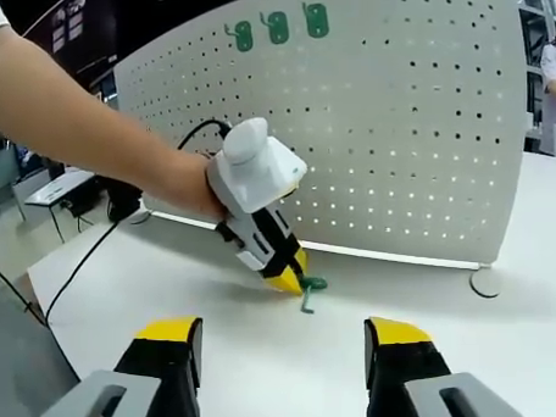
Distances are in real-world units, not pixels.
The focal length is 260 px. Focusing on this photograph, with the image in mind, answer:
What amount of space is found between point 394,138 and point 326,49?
129 millimetres

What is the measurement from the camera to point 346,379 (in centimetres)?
19.2

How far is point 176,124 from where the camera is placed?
1.354ft

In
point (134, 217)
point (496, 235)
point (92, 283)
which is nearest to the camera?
point (496, 235)

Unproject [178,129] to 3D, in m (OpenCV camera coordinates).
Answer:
(-0.175, -0.137, 0.415)

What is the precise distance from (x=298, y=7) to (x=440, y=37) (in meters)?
0.17

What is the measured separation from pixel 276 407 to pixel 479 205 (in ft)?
1.02

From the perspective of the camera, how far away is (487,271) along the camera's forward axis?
26.2 cm

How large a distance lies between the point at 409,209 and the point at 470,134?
0.12 m

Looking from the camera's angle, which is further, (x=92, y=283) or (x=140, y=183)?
(x=92, y=283)

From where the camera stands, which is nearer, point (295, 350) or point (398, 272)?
point (295, 350)

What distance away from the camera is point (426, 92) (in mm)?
223

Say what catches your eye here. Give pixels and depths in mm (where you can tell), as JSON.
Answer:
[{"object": "table", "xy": [532, 304]}, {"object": "pegboard", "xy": [385, 132], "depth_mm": 266}, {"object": "green hook", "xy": [310, 288], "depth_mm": 310}]

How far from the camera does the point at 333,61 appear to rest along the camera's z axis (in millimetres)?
255

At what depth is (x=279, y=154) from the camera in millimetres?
223

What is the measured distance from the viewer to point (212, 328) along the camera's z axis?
0.27 m

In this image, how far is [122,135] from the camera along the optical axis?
0.20 metres

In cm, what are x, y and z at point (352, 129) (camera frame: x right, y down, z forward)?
(8.8, -9.2, 28.3)
